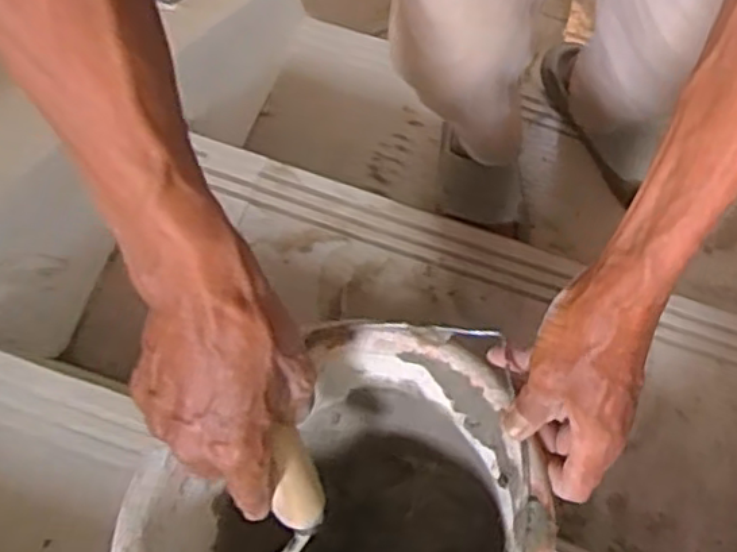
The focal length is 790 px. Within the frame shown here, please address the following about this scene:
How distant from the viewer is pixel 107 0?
1.102 feet

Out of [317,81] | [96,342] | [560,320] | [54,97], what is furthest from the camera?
[317,81]

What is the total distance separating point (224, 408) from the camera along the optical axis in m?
0.403

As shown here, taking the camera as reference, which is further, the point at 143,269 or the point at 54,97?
the point at 143,269

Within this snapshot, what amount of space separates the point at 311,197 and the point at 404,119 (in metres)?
0.249

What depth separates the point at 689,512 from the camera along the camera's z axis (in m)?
0.728

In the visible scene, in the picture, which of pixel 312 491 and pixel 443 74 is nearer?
pixel 312 491

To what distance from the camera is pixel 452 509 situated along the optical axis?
59.5 cm

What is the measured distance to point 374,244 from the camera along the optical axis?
34.02 inches

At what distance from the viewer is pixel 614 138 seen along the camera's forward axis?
924mm

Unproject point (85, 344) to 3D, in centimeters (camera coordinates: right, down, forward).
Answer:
(-27.7, 6.9, 87.4)

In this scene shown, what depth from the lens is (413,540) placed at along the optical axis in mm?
595

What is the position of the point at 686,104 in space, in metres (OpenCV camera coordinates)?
(0.143, -0.077, 0.333)

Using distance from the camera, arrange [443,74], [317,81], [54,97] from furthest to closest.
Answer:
[317,81], [443,74], [54,97]

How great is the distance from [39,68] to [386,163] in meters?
0.762

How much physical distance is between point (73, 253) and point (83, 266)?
0.097 ft

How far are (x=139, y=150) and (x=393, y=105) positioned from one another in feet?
2.520

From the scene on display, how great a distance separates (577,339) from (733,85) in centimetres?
14.4

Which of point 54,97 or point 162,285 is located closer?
point 54,97

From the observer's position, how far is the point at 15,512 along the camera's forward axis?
0.681 meters

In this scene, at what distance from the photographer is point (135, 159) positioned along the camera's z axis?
0.363m

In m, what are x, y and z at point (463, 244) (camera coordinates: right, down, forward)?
(0.107, -0.034, 0.848)

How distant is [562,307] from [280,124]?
79.2cm
